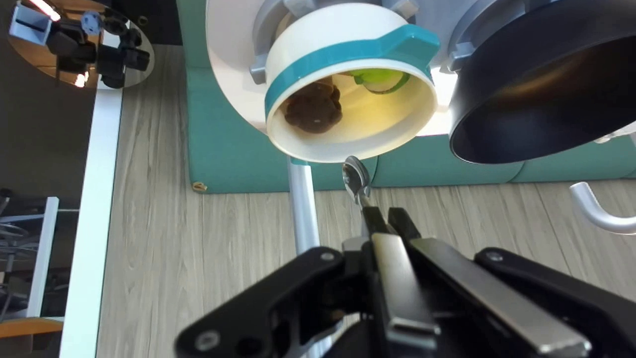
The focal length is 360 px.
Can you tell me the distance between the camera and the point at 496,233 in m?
1.75

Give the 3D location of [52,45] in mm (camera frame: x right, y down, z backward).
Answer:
(-847, -431, -1156)

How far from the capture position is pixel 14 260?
10.836 feet

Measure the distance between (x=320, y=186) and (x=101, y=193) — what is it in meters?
0.84

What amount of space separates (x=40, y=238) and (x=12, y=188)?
53.7 cm

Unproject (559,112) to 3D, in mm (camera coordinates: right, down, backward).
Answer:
(224, -65, -341)

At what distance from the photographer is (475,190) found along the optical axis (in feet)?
5.98

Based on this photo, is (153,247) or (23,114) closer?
(153,247)

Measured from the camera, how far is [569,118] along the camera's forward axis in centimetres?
33.8

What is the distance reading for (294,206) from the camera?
0.37m

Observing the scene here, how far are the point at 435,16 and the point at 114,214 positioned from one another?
1.36 meters

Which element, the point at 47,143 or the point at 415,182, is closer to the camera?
the point at 415,182

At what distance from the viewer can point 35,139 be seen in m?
2.11

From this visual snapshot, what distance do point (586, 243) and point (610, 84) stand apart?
1945mm

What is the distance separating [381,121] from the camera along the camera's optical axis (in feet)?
0.96

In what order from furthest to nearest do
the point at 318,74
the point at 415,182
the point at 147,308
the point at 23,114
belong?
the point at 23,114
the point at 415,182
the point at 147,308
the point at 318,74

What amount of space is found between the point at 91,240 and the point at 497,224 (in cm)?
173.6

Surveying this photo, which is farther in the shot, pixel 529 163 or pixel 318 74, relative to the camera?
pixel 529 163

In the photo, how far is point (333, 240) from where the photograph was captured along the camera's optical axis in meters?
1.55

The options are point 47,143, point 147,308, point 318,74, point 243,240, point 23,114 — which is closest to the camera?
point 318,74

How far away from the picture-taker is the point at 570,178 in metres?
1.94

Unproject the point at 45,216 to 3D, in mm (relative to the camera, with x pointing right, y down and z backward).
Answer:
(-2151, 277, -2866)

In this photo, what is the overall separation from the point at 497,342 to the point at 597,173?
2.33 meters
